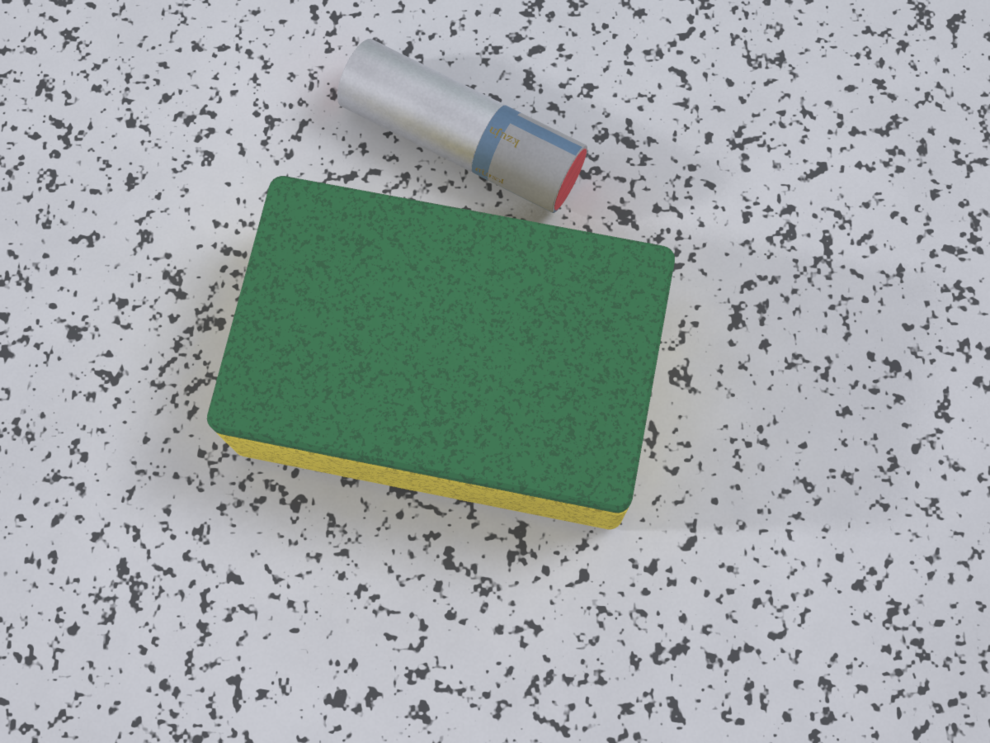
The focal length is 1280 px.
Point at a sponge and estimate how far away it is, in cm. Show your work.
Location: (445, 351)
Endpoints: (234, 313), (651, 390)
Span in the image = sqrt((651 - 234)**2 + (390 - 313)**2) = 424 px
Actual span ~ 10.7 cm
Distance = focal length * actual span / span in the image = 1280 * 10.7 / 424 = 32.3 cm
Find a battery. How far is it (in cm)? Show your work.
Location: (461, 125)
Endpoints: (345, 66), (575, 181)
Span in the image = sqrt((575 - 345)**2 + (181 - 66)**2) = 257 px
Actual span ~ 7.2 cm
Distance = focal length * actual span / span in the image = 1280 * 7.2 / 257 = 35.9 cm
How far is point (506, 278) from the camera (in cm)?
32.5
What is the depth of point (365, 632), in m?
0.336
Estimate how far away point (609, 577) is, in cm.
33.9
